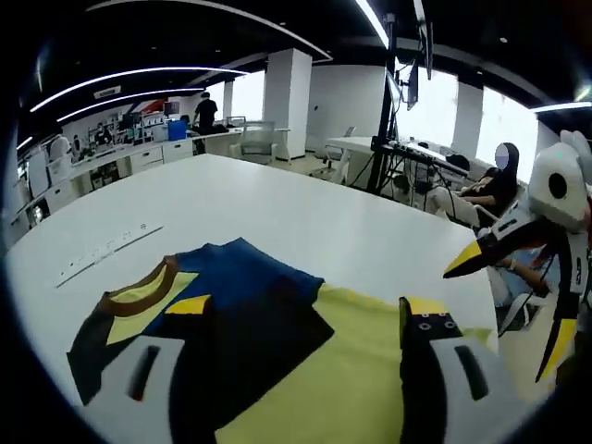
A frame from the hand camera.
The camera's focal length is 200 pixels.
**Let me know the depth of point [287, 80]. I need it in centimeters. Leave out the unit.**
349.1

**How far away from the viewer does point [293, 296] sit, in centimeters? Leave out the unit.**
20.1

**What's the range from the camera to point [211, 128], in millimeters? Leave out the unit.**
2256

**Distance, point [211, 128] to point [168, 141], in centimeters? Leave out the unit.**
67.2

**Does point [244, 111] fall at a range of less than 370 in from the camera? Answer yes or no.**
Yes

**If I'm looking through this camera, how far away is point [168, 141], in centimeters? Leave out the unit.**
177.1

